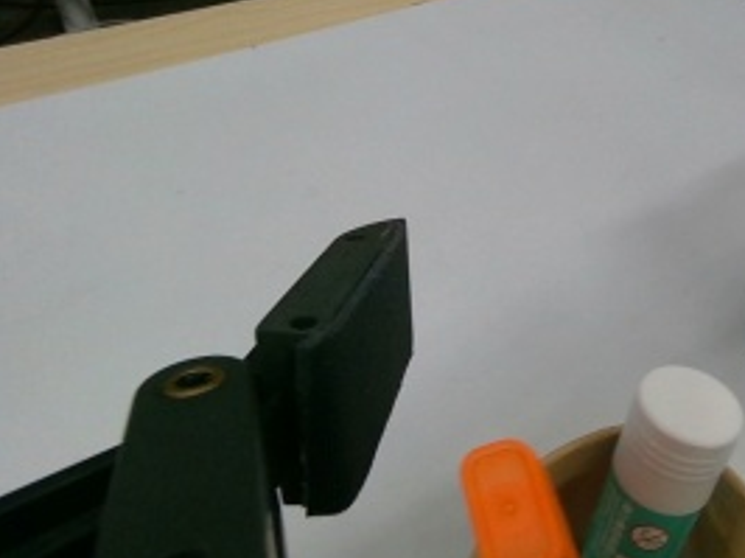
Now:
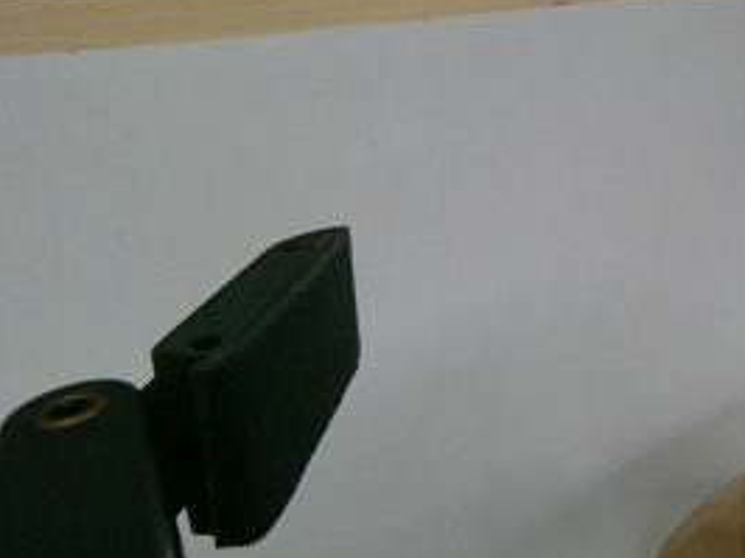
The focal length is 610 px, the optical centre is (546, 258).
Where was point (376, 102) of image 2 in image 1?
[193, 146]
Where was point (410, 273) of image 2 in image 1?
[212, 330]
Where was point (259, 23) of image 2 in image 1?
[79, 78]
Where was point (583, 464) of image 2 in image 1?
[387, 512]
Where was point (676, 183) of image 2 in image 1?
[521, 182]
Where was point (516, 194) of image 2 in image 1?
[340, 224]
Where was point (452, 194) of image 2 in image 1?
[267, 235]
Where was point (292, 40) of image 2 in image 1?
[105, 93]
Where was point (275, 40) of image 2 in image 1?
[86, 96]
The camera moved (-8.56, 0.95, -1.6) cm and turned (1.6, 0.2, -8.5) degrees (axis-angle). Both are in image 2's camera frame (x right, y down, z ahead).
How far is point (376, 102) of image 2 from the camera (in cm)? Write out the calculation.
Same point in image 1: (193, 146)
Lens distortion: small
Without the rotation = (193, 146) rotated by (-1.6, -0.2, 8.5) degrees = (211, 112)
Disparity in x = 211 - 376 = -165 px
Pixels from centre = 211 - 546 = -335 px
Depth = (focal length * move right - pixels from centre * move ahead) / disparity = (610 * (-8.56) - (-335) * (-1.6)) / (-165) = (-5221.6 - 536) / (-165) = -5757.6 / (-165) = 34.9 cm
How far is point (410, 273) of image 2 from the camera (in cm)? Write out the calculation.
Same point in image 1: (212, 330)
Lens distortion: small
Without the rotation = (212, 330) rotated by (-1.6, -0.2, 8.5) degrees = (200, 297)
Disparity in x = 200 - 410 = -210 px
Pixels from centre = 200 - 546 = -346 px
Depth = (focal length * move right - pixels from centre * move ahead) / disparity = (610 * (-8.56) - (-346) * (-1.6)) / (-210) = (-5221.6 - 553.6) / (-210) = -5775.2 / (-210) = 27.5 cm
